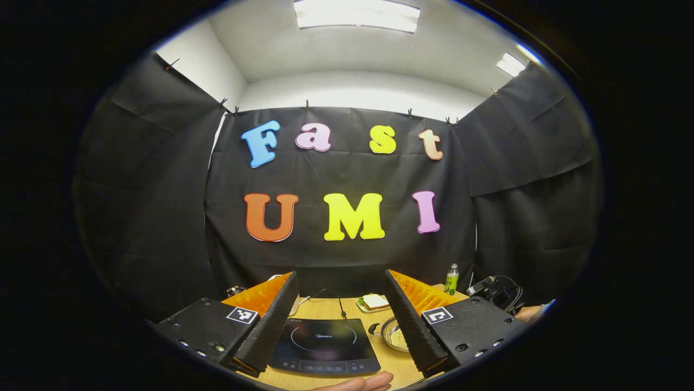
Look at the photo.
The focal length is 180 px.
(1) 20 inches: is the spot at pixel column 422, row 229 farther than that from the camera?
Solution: Yes.
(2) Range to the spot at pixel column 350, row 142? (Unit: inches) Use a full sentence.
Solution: The spot at pixel column 350, row 142 is at a depth of 40.9 inches.
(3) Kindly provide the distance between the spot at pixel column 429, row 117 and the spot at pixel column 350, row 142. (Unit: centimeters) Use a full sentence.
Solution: The straight-line distance between the spot at pixel column 429, row 117 and the spot at pixel column 350, row 142 is 73.3 centimeters.
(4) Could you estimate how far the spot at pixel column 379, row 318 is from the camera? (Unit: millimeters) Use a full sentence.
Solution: The camera sees the spot at pixel column 379, row 318 at a depth of 509 millimeters.
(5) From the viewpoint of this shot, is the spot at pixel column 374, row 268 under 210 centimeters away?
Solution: Yes.
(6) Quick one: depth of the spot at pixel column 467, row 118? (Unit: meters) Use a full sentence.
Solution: In this image, the depth of the spot at pixel column 467, row 118 is roughly 0.965 meters.
